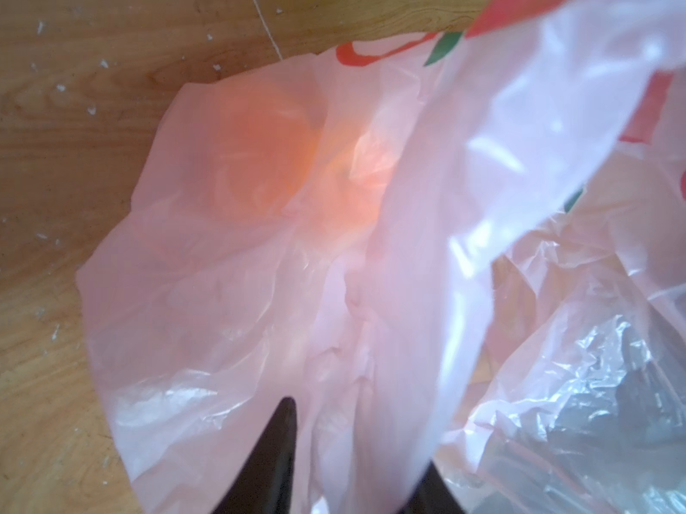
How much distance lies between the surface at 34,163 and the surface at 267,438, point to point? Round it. Around 20 centimetres
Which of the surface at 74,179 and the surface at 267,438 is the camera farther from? The surface at 74,179
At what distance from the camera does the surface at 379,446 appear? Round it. Around 8 centimetres
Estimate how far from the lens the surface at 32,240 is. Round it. Around 16 centimetres
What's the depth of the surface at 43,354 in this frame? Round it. Around 16 centimetres
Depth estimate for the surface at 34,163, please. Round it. Around 16 centimetres
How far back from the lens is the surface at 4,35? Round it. Around 15 centimetres
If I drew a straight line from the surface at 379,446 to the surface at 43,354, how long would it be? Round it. Around 20 centimetres
